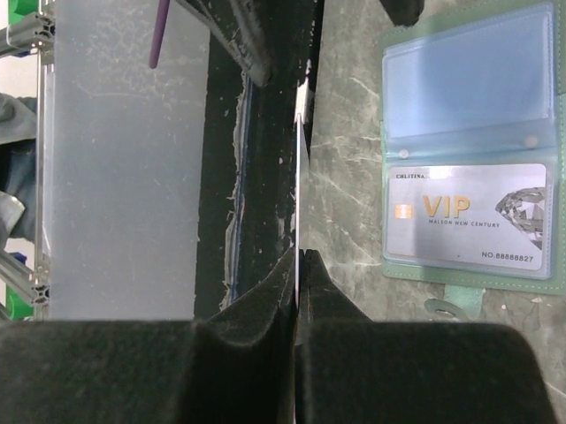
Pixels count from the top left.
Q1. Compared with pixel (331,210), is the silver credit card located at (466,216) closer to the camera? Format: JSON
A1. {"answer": true}

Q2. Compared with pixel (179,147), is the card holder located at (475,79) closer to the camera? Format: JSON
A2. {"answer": true}

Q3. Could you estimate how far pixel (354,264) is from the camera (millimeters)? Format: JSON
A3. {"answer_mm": 268}

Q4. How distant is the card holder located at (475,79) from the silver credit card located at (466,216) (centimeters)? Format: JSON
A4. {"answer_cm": 7.5}

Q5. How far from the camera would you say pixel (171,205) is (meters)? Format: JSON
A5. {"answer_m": 0.409}

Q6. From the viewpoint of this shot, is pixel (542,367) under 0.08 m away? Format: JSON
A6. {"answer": false}

